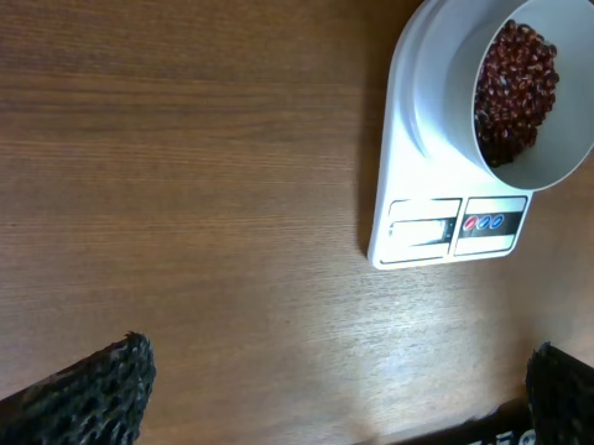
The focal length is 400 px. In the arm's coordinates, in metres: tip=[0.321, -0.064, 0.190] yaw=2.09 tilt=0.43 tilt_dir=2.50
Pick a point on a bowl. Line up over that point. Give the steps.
Bowl: pixel (567, 20)
Going straight down, the gripper lands at: (229, 193)
Offset right in the picture ≈ 0.210 m
Offset up in the picture ≈ 0.114 m
Picture right, in the arm's axes = (cos(yaw), sin(yaw)) = (cos(2.09), sin(2.09)) = (-0.496, 0.868)
Picture up, in the arm's axes = (-sin(yaw), cos(yaw)) = (-0.868, -0.496)
Move = offset right × picture right + offset up × picture up = 0.210 × (-0.496, 0.868) + 0.114 × (-0.868, -0.496) = (-0.203, 0.126) m
New position = tip + move = (0.321, -0.064) + (-0.203, 0.126) = (0.118, 0.062) m
Distance to move = √((-0.203)² + 0.126²) = 0.239 m
Lined up already (within 0.02 m)? 0.239 ≥ 0.02, so no
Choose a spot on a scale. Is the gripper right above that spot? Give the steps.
Scale: pixel (449, 214)
Going straight down, the gripper lands at: (229, 193)
Offset right in the picture ≈ 0.171 m
Offset up in the picture ≈ -0.027 m
Picture right, in the arm's axes = (cos(yaw), sin(yaw)) = (cos(2.09), sin(2.09)) = (-0.496, 0.868)
Picture up, in the arm's axes = (-sin(yaw), cos(yaw)) = (-0.868, -0.496)
Move = offset right × picture right + offset up × picture up = 0.171 × (-0.496, 0.868) + (-0.027) × (-0.868, -0.496) = (-0.061, 0.162) m
New position = tip + move = (0.321, -0.064) + (-0.061, 0.162) = (0.260, 0.098) m
Distance to move = √((-0.061)² + 0.162²) = 0.173 m
Lined up (within 0.02 m)? 0.173 ≥ 0.02, so no
